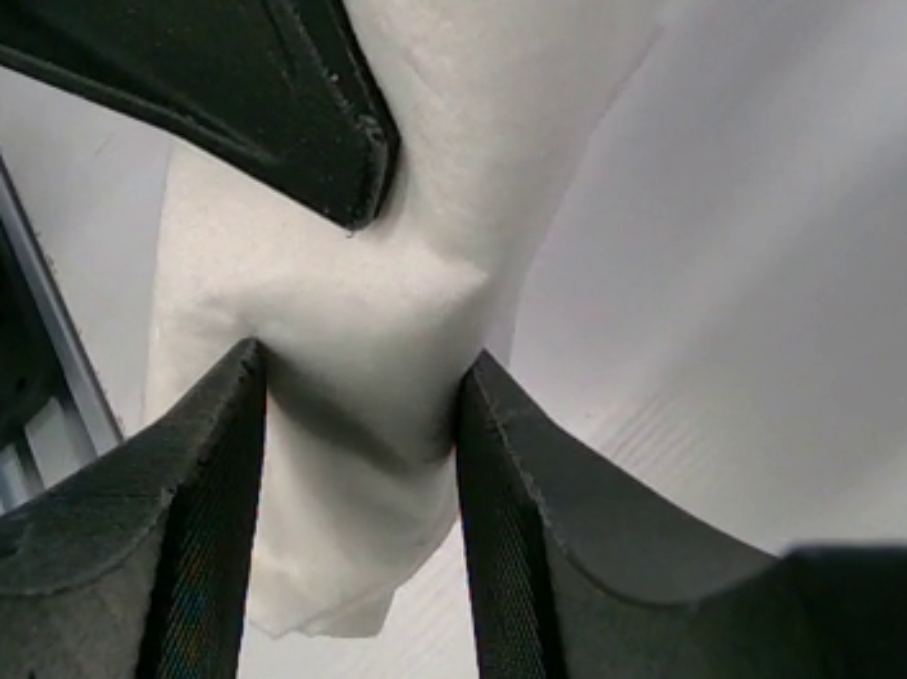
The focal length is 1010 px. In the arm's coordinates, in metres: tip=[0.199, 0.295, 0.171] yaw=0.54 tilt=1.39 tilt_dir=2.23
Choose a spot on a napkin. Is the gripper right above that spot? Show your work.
Napkin: pixel (413, 73)
Going straight down, the gripper lands at: (356, 371)
Error right in the image ≈ 0.036 m
Error up in the image ≈ 0.011 m
Image right, in the arm's axes = (cos(yaw), sin(yaw)) = (cos(0.54), sin(0.54)) = (0.858, 0.514)
Image up, in the arm's axes = (-sin(yaw), cos(yaw)) = (-0.514, 0.858)
Move = error right × image right + error up × image up = 0.036 × (0.858, 0.514) + 0.011 × (-0.514, 0.858) = (0.025, 0.028) m
Goal = tip + move = (0.199, 0.295) + (0.025, 0.028) = (0.224, 0.323) m
Length of the move = √(0.025² + 0.028²) = 0.038 m
Lined up (within 0.02 m)? 0.038 ≥ 0.02, so no
